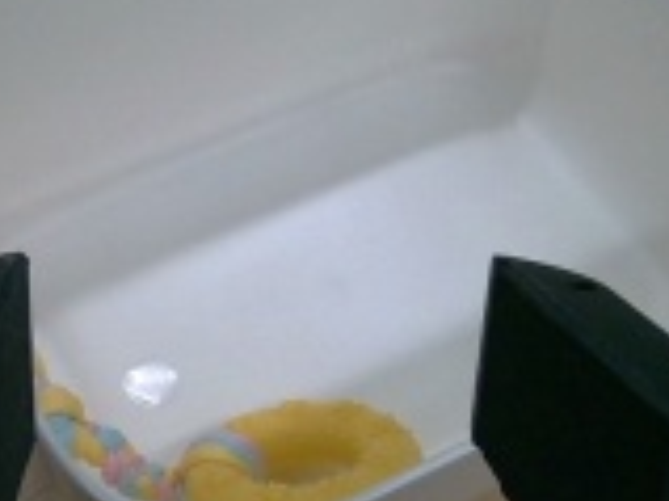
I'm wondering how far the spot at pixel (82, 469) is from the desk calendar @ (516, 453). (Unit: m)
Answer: I'd need a view that shows the desk calendar, and this one doesn't.
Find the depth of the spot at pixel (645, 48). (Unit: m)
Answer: 0.346 metres
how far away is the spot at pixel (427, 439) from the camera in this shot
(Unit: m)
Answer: 0.321 metres
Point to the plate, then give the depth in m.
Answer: I don't see the plate anywhere in the frame.
